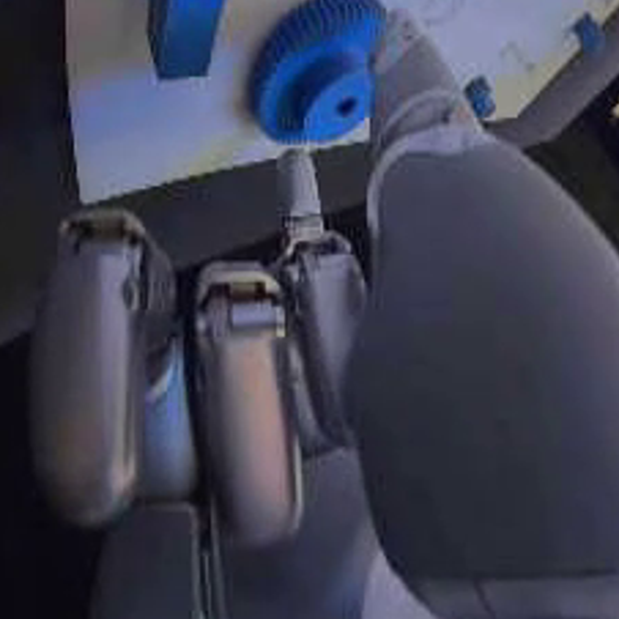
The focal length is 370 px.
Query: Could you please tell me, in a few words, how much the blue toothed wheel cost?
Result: Can't tell from the photo
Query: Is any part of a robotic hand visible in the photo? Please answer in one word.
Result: Yes
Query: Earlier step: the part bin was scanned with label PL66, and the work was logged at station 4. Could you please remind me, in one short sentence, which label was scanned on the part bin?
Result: The part bin's label was PL66.
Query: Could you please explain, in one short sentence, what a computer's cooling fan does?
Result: It moves air to carry heat away from the computer's components.
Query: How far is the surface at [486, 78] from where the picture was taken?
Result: 21.7 cm
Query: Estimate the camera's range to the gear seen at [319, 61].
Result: 11.4 cm
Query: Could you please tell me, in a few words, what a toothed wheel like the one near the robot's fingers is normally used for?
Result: Transmitting rotation between parts
